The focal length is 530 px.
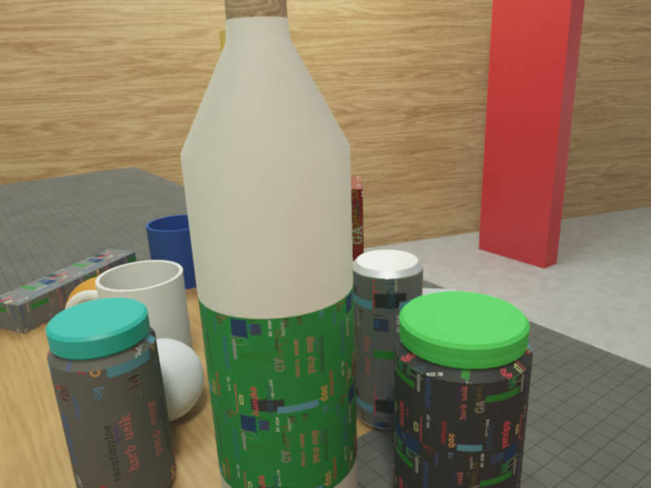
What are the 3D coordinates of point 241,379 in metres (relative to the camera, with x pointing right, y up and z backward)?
(-0.044, -0.071, -0.278)

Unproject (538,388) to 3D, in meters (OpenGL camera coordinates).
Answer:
(0.185, -0.126, -0.463)

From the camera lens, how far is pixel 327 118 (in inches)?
10.30

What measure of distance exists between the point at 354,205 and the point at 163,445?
378 mm

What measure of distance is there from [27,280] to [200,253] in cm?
60.8

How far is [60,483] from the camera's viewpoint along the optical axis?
0.38m

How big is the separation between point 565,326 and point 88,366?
7.974 feet

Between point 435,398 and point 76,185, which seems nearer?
point 435,398

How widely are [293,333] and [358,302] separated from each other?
0.427ft

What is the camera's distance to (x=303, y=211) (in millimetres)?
251

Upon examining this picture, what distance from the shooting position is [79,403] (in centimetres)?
31.5

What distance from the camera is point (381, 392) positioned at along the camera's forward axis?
0.40 meters

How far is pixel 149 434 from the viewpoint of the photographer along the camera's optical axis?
1.112 feet

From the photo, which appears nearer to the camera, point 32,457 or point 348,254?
point 348,254

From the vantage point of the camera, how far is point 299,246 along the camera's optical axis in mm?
255

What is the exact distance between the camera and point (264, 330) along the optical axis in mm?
265

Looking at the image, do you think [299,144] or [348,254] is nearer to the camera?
[299,144]
